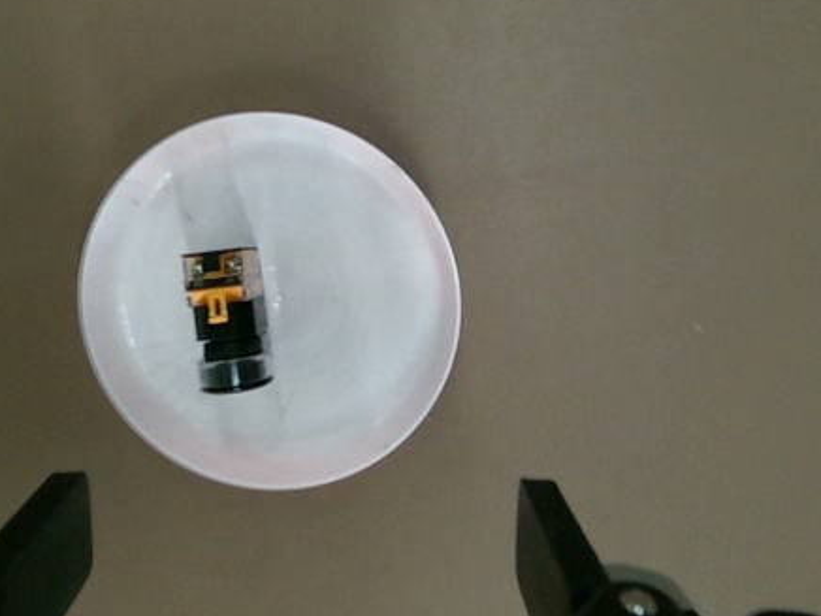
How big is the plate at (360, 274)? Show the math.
True size ~ 18.8 cm
Edges: (80, 301), (460, 301)
Apparent size = 460 - 80 = 380 px
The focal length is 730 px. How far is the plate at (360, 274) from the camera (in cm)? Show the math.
Depth = focal length * true size / apparent size = 730 * 18.8 / 380 = 36.1 cm
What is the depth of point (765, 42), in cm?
33.5
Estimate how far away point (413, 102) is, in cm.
35.1
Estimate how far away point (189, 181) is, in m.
0.360
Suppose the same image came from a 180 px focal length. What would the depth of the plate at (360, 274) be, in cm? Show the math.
Depth = focal length * true size / apparent size = 180 * 18.8 / 380 = 8.9 cm
